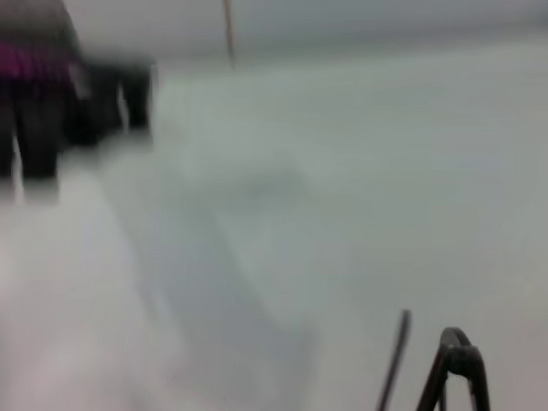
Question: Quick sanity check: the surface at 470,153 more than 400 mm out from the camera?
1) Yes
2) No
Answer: 1

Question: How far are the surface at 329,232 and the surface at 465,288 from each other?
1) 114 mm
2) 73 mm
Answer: 1

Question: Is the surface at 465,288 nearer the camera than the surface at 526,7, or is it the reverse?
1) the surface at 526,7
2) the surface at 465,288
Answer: 2

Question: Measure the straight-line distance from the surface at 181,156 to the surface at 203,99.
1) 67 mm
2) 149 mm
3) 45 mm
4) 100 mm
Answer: 4

